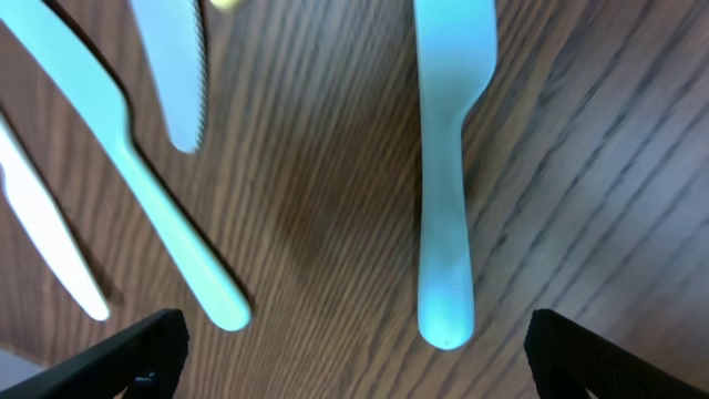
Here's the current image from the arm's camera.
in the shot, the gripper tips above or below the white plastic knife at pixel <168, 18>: Below.
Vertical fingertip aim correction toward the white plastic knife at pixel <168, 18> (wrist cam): Up.
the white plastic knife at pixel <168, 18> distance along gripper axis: 6 centimeters.
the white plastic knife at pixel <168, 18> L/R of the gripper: Left.
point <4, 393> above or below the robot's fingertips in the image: Below.
